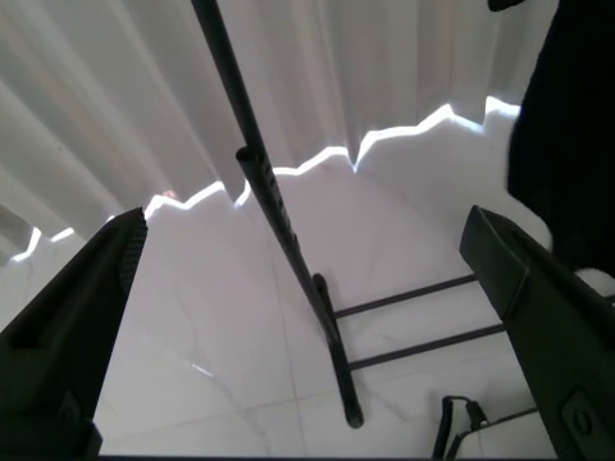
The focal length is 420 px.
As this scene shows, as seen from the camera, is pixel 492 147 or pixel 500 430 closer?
pixel 500 430

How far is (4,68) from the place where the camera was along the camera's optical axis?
0.937 metres

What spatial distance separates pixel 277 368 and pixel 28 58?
0.973 meters

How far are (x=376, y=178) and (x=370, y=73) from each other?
1.024 feet

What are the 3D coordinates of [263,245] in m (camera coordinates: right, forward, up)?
(-0.137, 1.267, -0.045)

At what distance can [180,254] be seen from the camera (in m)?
1.291

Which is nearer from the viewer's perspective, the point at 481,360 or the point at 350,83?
the point at 481,360

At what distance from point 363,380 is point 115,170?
958 mm

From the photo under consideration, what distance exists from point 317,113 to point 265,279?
52.3 cm

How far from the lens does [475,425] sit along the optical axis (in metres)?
0.753

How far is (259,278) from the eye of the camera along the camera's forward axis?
1.206 meters

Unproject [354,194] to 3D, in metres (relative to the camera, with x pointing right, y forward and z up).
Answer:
(0.141, 1.309, 0.112)

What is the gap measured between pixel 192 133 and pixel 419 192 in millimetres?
699

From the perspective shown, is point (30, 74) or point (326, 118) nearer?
point (30, 74)

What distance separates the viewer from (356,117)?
4.275ft

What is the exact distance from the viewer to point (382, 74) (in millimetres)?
1211

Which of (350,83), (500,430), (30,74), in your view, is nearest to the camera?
(500,430)

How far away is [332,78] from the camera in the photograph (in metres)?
1.173

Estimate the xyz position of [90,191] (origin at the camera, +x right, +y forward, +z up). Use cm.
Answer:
(-72.1, 132.3, 13.0)

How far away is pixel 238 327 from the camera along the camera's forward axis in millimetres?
1138

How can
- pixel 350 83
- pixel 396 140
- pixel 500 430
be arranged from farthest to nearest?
pixel 396 140, pixel 350 83, pixel 500 430

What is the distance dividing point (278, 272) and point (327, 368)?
30.8cm

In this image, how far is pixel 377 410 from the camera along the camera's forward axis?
981 mm
